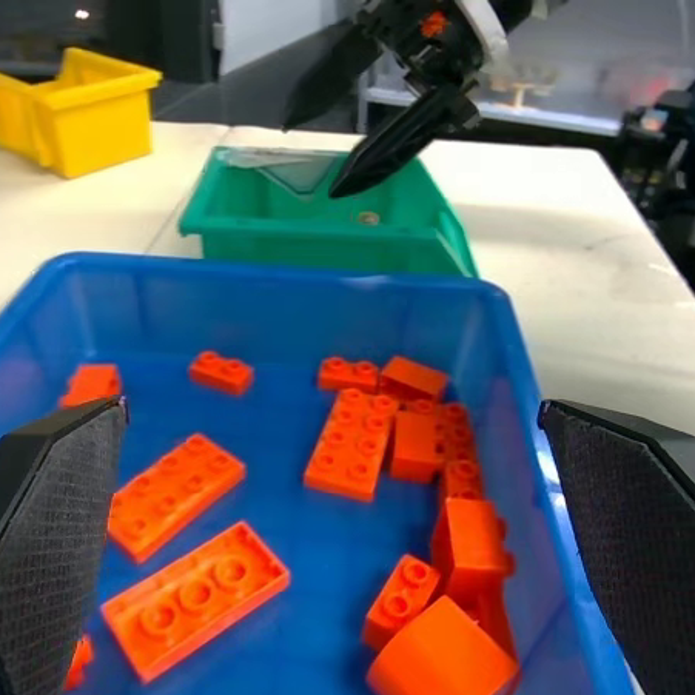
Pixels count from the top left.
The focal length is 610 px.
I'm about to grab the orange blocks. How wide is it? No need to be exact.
3 cm

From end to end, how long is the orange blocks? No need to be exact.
6 cm

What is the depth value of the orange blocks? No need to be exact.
22 cm

